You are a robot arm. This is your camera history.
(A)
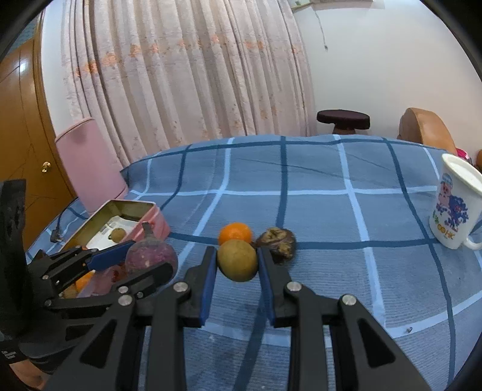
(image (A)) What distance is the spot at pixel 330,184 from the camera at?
about 10.2 in
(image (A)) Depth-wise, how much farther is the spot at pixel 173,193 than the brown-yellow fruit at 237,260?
about 9.8 in
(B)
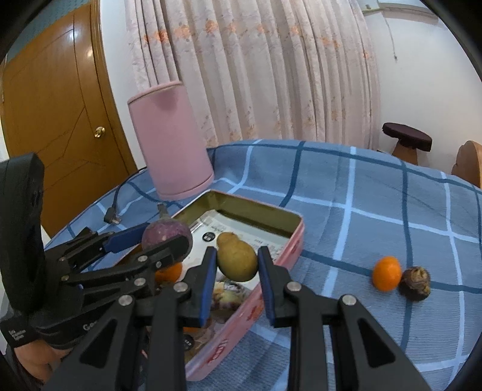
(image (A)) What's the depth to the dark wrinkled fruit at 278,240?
about 6.8 in
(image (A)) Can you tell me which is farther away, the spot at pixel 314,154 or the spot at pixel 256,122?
the spot at pixel 256,122
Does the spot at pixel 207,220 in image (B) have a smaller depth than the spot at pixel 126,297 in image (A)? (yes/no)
no
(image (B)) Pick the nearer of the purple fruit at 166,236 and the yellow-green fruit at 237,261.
the yellow-green fruit
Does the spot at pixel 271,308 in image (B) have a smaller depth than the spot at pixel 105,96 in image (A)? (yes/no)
yes
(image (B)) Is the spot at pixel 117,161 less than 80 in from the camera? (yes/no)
yes
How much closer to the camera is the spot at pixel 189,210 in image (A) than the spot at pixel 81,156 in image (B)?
16.7 in
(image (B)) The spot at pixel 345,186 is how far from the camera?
about 10.5 in
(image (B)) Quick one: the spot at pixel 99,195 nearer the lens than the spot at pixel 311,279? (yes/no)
no
